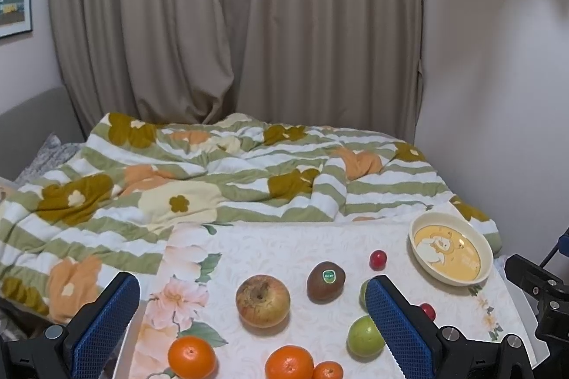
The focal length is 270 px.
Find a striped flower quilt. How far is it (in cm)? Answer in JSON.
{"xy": [212, 189], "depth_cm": 88.4}
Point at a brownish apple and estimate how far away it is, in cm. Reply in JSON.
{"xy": [263, 301], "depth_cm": 31.5}
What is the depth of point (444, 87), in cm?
101.8
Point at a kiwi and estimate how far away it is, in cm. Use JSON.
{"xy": [326, 281], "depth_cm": 35.7}
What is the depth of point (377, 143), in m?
1.222
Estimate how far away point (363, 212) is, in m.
0.822
